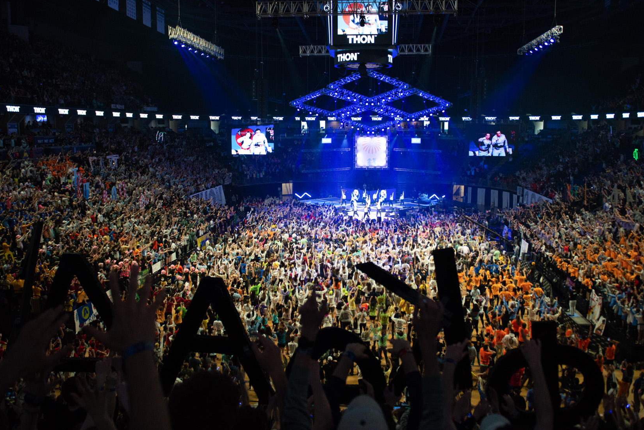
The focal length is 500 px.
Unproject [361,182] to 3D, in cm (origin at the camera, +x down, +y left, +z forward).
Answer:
(-286, -349, 4334)

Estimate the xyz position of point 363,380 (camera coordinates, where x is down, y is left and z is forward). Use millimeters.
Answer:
(1248, -319, 3759)

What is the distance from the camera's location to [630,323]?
35.5 ft

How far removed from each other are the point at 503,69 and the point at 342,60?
25.0 metres

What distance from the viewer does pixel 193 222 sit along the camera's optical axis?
74.2 feet

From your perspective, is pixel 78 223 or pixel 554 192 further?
pixel 554 192

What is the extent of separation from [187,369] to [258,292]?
231 inches

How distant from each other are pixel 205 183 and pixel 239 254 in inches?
589

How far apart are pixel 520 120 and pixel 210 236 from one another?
2794cm

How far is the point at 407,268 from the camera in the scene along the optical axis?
15617mm

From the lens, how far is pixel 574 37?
35197 mm

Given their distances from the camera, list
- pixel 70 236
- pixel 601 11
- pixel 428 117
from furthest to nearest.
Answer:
1. pixel 428 117
2. pixel 601 11
3. pixel 70 236

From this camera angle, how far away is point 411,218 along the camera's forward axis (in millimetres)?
28436

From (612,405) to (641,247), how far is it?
1179 centimetres

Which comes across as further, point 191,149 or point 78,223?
point 191,149

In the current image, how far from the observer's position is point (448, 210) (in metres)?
33.0

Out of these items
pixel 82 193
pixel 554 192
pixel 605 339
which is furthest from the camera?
pixel 554 192

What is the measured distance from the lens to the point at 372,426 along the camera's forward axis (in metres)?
1.81

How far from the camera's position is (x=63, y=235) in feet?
51.4

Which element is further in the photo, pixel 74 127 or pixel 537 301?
pixel 74 127

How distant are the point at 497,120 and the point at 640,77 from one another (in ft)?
38.7

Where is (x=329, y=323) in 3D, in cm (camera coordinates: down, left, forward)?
(269, -20, 1227)

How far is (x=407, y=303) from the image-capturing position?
1209 centimetres
